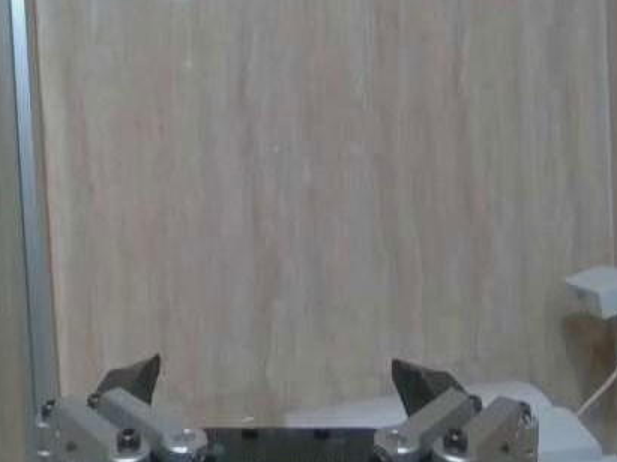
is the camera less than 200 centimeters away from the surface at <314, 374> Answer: Yes
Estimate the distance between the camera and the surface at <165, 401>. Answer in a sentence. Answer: The depth is 83.7 centimeters.
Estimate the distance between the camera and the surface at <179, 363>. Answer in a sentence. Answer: Its depth is about 84.7 centimeters.
